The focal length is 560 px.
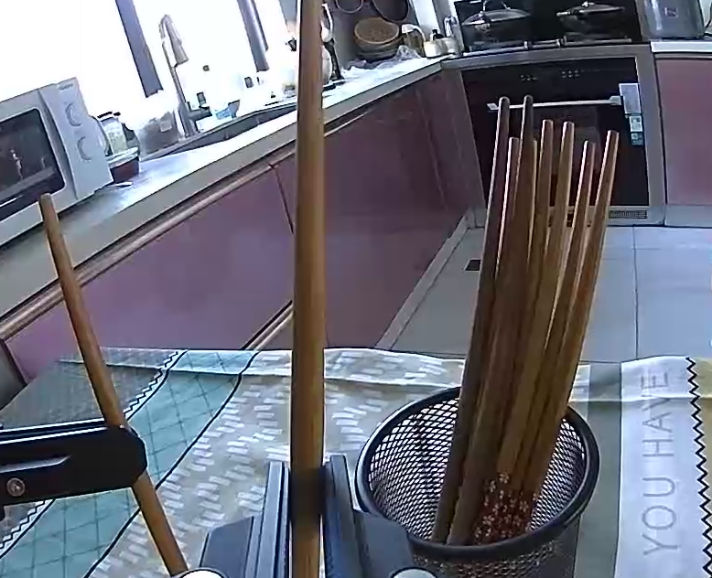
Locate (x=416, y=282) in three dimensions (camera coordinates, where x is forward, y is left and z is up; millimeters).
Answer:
(1996, -216, 25)

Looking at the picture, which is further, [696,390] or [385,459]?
[696,390]

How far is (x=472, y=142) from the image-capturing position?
2353 millimetres

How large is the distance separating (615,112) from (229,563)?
2365 mm

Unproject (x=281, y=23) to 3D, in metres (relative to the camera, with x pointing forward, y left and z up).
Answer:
(2.221, 0.295, 1.152)

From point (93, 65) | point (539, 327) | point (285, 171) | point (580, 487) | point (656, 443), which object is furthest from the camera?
point (93, 65)

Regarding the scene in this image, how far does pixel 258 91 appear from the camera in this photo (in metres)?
2.032

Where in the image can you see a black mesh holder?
(514, 531)

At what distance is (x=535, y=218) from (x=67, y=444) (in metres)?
0.185

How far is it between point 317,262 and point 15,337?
710mm

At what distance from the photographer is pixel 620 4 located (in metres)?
2.055

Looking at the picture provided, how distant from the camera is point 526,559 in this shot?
160 millimetres

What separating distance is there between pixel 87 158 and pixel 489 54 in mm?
1759

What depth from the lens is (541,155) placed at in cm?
21.9

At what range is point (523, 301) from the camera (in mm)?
214

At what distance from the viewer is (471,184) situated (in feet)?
8.036

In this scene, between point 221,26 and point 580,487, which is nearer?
point 580,487

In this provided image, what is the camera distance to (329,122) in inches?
56.76
